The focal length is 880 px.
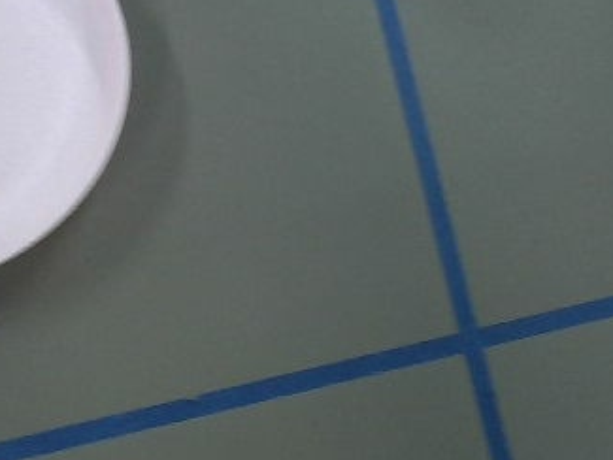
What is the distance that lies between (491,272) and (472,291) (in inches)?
0.58

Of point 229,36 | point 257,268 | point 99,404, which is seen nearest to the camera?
point 99,404

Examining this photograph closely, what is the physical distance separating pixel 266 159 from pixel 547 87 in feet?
0.522

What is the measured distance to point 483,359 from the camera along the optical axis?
436 millimetres

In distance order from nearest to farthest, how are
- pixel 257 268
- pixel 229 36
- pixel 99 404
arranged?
pixel 99 404 → pixel 257 268 → pixel 229 36

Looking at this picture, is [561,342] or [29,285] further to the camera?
[561,342]

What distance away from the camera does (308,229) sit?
443mm

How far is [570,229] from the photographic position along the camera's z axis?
0.463 metres

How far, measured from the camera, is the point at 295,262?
0.437 meters

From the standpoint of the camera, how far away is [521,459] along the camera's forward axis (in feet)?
1.401

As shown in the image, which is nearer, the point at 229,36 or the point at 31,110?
the point at 31,110

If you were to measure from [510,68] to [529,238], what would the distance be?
9.4 centimetres

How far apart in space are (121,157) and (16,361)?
11.1 cm

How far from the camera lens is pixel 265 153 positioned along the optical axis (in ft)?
1.474

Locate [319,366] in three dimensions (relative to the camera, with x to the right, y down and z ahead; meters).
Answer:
(0.006, 0.067, 0.425)

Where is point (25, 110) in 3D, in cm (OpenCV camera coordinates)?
(-13.8, -5.9, 43.0)

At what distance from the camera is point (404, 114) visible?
465 mm

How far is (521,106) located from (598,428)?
0.567 ft

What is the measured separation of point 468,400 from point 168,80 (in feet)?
0.723

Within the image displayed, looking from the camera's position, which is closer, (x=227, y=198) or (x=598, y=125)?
(x=227, y=198)

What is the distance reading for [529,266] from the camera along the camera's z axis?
45.3 centimetres

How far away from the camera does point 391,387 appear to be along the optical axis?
16.80 inches

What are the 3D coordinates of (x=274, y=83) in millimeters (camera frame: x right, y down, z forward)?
(-17, -76, 460)
